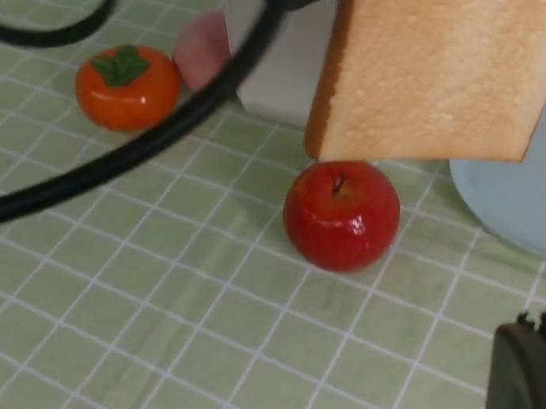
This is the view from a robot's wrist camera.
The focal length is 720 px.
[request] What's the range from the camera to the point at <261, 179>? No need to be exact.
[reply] 59 centimetres
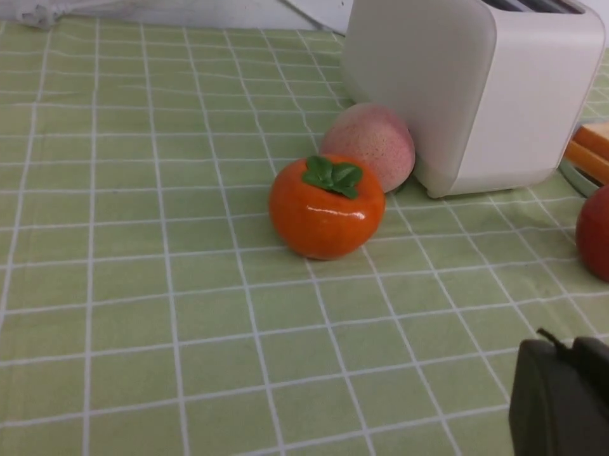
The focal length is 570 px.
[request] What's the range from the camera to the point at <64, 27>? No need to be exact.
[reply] 63 centimetres
